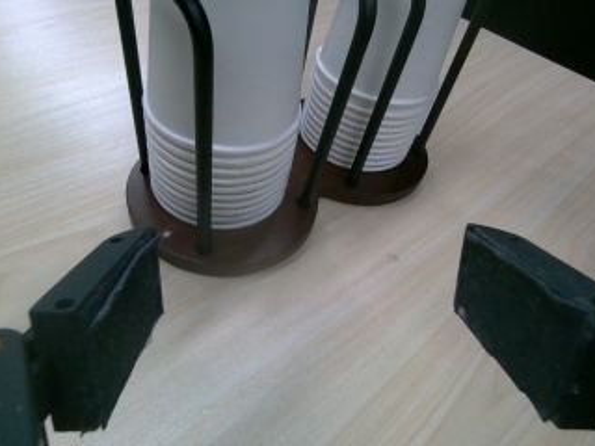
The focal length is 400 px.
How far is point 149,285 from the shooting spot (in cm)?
8.5

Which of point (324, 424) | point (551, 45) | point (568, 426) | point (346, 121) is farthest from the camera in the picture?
point (551, 45)

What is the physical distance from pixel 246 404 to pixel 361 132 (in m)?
0.156

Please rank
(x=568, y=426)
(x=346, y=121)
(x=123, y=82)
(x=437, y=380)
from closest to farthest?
1. (x=568, y=426)
2. (x=437, y=380)
3. (x=346, y=121)
4. (x=123, y=82)

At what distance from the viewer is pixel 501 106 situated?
14.90 inches

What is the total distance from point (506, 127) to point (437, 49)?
0.585 feet

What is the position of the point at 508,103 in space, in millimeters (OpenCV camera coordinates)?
(195, -112, 387)

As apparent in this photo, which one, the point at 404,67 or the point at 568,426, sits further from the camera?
the point at 404,67

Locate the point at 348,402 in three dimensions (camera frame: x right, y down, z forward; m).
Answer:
(0.021, 0.076, 0.173)

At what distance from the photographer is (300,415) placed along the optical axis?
165mm

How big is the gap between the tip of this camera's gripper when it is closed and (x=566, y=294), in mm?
61

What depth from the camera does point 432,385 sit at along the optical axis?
0.186 meters

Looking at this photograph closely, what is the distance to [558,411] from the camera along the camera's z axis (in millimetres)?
71

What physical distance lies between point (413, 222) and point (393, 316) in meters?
0.072

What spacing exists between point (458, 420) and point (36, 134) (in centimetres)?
27.9

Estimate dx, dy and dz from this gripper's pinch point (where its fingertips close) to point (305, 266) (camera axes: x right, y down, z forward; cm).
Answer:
(0.2, 1.7, 10.2)

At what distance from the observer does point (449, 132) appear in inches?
13.10

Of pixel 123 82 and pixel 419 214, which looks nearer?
pixel 419 214

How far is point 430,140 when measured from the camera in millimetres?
319

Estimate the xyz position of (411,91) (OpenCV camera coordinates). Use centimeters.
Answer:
(6.2, -7.1, 22.3)

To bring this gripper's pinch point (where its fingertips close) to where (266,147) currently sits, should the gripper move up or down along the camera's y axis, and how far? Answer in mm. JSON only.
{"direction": "up", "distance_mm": 39}

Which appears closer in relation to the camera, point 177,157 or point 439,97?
point 177,157

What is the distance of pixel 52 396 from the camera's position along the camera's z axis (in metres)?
0.061

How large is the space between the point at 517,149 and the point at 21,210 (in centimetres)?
35.3

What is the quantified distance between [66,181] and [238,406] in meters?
0.158

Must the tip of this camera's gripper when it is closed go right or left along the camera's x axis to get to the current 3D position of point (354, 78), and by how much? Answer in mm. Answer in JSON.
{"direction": "right", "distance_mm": 21}

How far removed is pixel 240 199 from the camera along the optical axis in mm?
190
